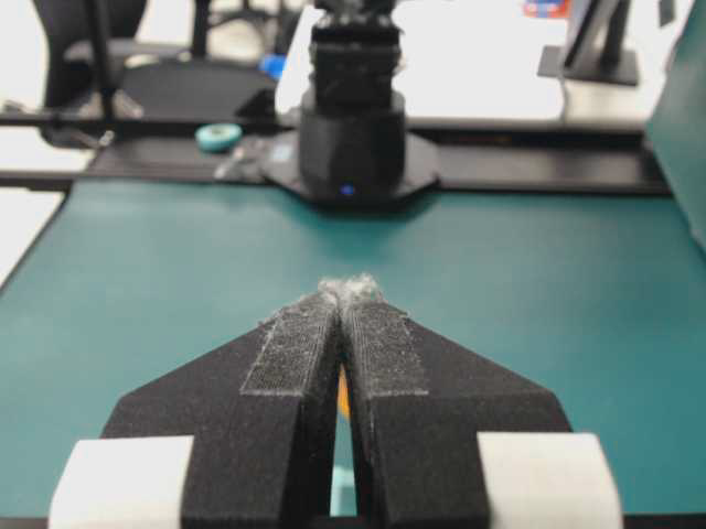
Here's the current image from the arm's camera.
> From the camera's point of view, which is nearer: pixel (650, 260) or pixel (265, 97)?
pixel (650, 260)
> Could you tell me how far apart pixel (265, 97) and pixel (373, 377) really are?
approx. 0.927 m
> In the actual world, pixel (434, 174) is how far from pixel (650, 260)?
approx. 0.248 m
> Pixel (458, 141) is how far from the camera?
approx. 0.925 m
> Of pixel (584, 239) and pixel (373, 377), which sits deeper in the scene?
pixel (584, 239)
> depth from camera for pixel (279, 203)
approx. 0.784 m
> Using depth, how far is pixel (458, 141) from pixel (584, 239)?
approx. 0.249 m
